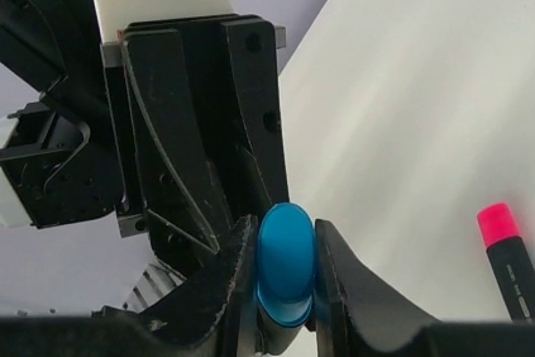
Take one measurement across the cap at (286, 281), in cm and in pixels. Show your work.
Actual size: about 3.2 cm
Opposite edges: (286, 203), (286, 327)
Size in the image = 327 - 203 = 124 px
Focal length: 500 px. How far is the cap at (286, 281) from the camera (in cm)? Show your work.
Depth = focal length * actual size / size in the image = 500 * 3.2 / 124 = 12.9 cm
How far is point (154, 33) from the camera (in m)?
0.183
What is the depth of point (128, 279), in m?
0.786
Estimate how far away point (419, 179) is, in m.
0.473
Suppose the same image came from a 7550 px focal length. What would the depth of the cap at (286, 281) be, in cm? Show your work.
Depth = focal length * actual size / size in the image = 7550 * 3.2 / 124 = 194.8 cm
